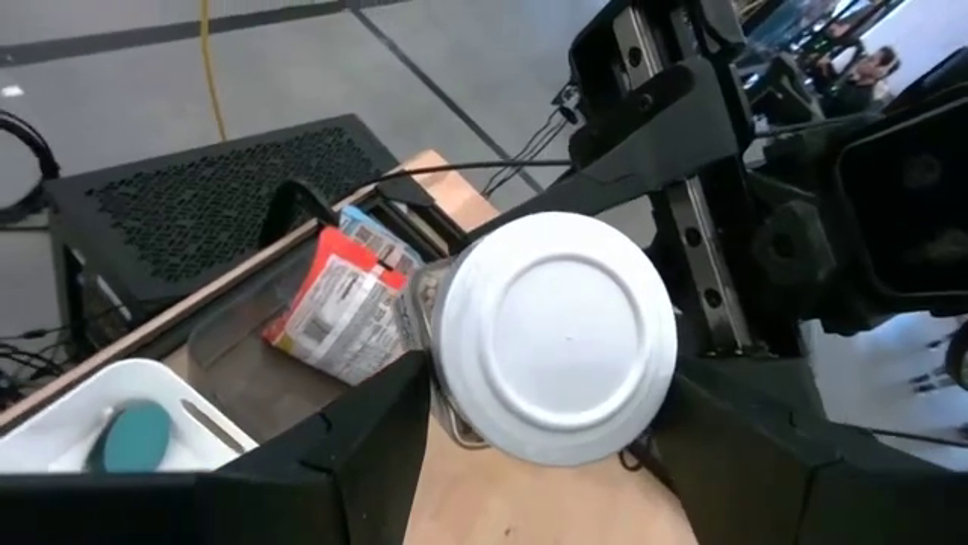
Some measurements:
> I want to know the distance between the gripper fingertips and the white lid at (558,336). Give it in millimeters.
About 24mm
